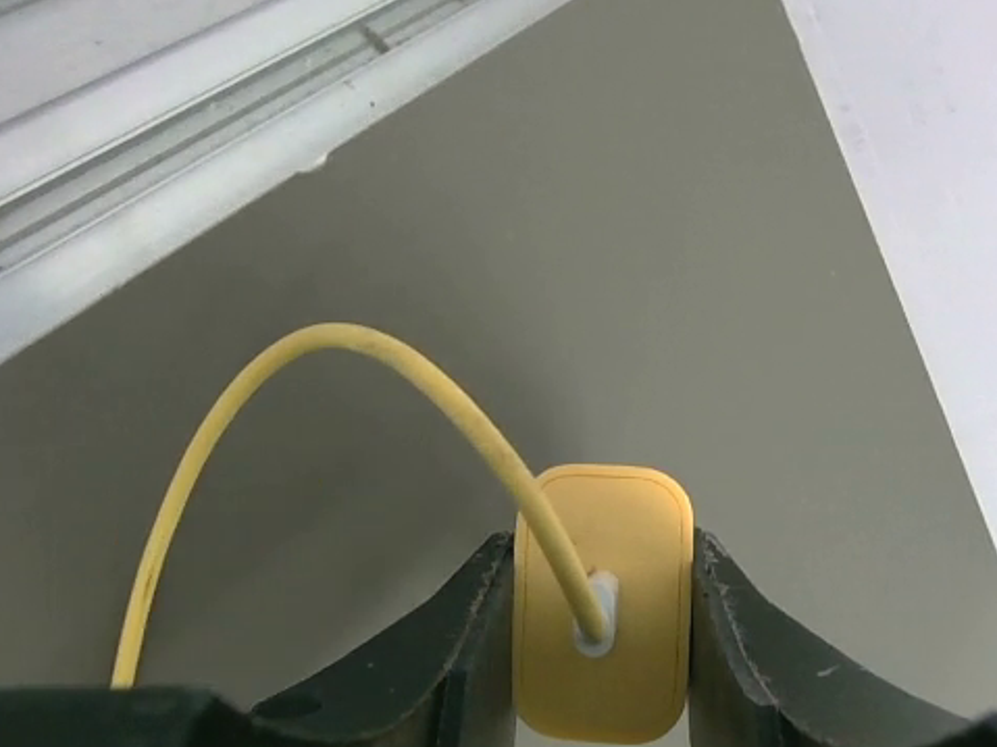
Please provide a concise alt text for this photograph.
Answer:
A dark gripper holds a yellow, rounded rectangular object with a yellow cable over a grey surface.
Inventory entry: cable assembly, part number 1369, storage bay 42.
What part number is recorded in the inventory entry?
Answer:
Part number 1369.
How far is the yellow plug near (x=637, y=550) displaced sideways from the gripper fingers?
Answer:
From here, 0.2 inches to the right.
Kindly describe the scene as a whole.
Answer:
Two dark gripper jaws at the bottom of the view hold a yellow object with rounded corners, from which a yellow cable arches to the left. Behind it is a plain grey surface, bordered by a pale grooved rail at the upper left and a white area at the right.
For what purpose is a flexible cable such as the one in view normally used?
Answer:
It is normally used to carry electrical power or signals between pieces of equipment.
